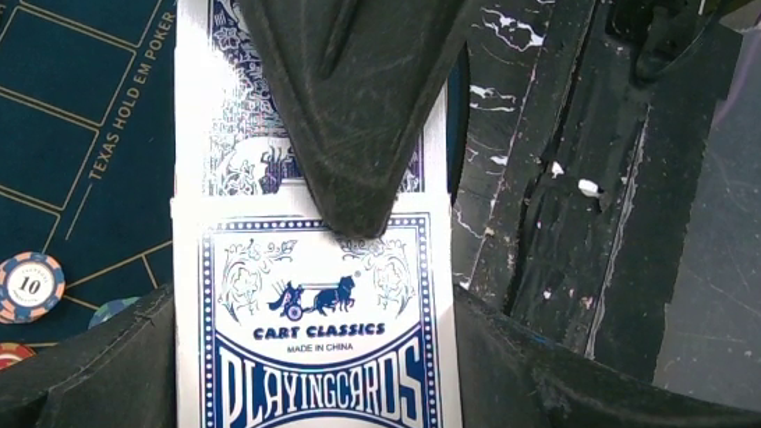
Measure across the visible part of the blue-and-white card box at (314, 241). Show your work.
Real size ≈ 6.4 cm
Opposite edges: (175, 244), (449, 239)
Size in pixels = sqrt((449 - 175)^2 + (244 - 239)^2) = 274 px
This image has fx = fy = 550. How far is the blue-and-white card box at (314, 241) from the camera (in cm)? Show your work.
Distance from the camera = focal length * real size / size in pixels = 550 * 6.4 / 274 = 12.8 cm
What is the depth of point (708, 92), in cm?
44.6
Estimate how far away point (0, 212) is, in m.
0.360
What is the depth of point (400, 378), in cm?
12.4
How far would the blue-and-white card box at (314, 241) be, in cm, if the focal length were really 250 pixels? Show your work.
Distance from the camera = focal length * real size / size in pixels = 250 * 6.4 / 274 = 5.8 cm
